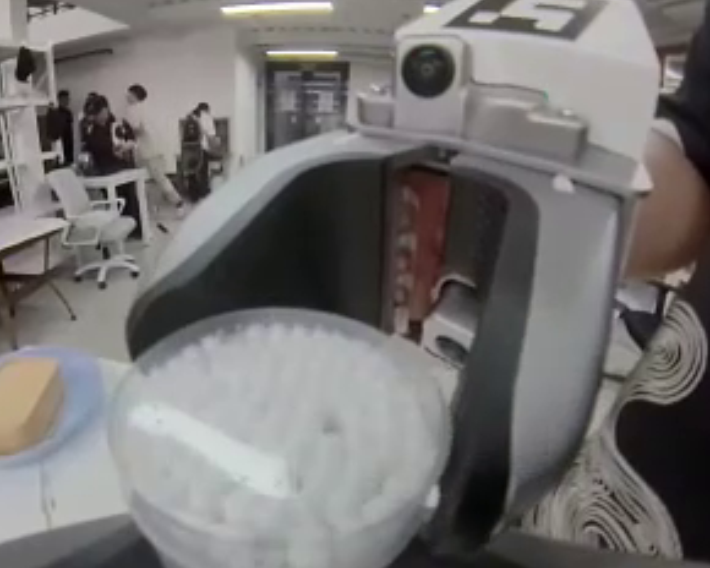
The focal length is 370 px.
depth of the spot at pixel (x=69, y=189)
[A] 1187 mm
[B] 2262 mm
[B] 2262 mm
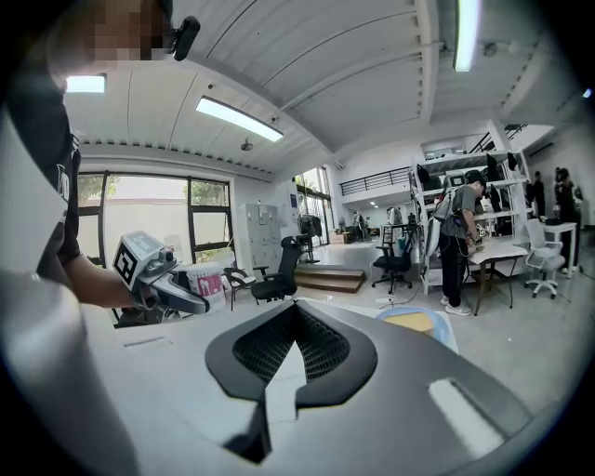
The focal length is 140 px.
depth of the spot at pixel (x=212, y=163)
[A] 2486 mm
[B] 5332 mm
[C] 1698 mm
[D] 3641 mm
[A] 2486 mm
